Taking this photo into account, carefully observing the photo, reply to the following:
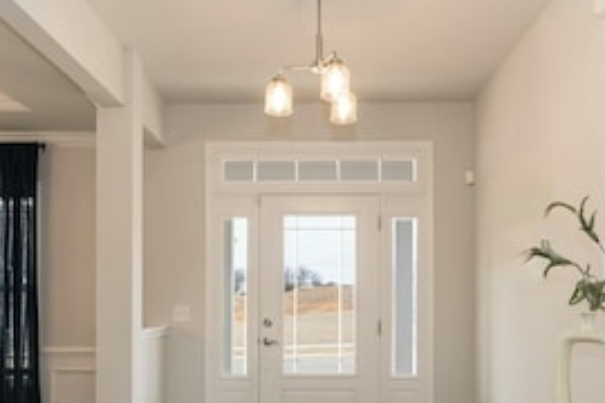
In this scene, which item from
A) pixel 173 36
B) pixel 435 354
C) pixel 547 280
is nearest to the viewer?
pixel 547 280

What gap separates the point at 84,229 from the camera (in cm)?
576

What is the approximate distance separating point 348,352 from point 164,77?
7.81 ft

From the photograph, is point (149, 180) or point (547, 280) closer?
point (547, 280)

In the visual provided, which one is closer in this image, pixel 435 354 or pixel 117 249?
pixel 117 249

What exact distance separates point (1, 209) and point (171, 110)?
1.49 metres

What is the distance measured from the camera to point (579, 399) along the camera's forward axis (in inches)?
125

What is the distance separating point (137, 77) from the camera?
4.63 m

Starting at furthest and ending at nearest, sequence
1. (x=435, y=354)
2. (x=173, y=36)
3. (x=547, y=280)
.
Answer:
(x=435, y=354) > (x=173, y=36) > (x=547, y=280)

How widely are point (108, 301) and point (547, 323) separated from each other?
250 centimetres

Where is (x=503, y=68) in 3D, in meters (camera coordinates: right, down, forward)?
(1.25, -0.81, 4.67)

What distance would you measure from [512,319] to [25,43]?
3015mm

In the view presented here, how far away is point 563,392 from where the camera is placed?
2.56 meters

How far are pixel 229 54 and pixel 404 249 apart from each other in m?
2.01

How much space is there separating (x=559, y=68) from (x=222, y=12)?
169 cm

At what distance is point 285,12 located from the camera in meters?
3.88

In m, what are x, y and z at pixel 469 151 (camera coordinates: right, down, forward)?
(1.27, -0.36, 5.61)

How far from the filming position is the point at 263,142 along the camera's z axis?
222 inches

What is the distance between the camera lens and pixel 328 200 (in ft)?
18.4

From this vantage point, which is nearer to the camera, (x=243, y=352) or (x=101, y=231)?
(x=101, y=231)

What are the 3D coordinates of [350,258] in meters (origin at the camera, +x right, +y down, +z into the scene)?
(0.37, 0.45, 5.55)

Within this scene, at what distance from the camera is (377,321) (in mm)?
5476

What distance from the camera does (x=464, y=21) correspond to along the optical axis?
402cm
